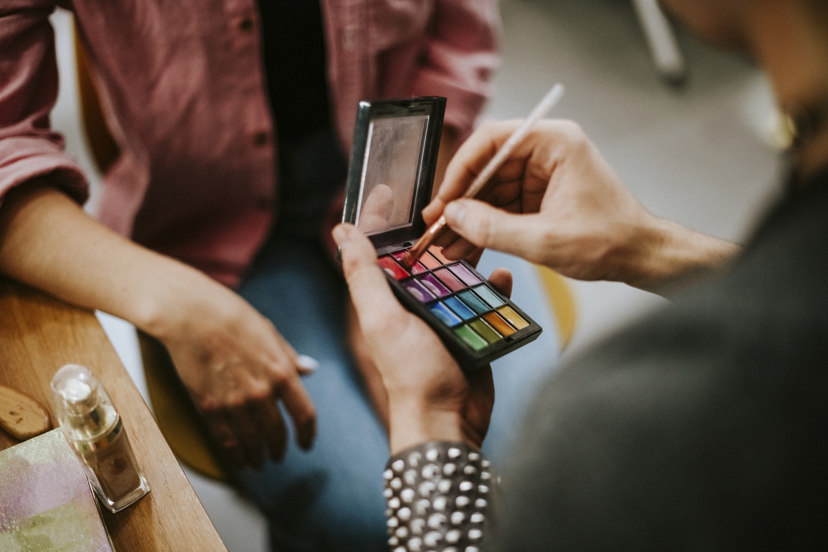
Operator: What's the real length of the perfume bottle cap at pixel x=81, y=403, longest dimension? Answer in cm. A rough figure will do.
Robot: About 4 centimetres
Operator: narrower than 1.2 centimetres, the perfume bottle cap at pixel x=81, y=403? Yes or no?
Robot: No
Operator: How far into the scene is the perfume bottle cap at pixel x=81, y=403, counting from the camera? Answer in cm. A rough figure will do.
Robot: About 26 centimetres
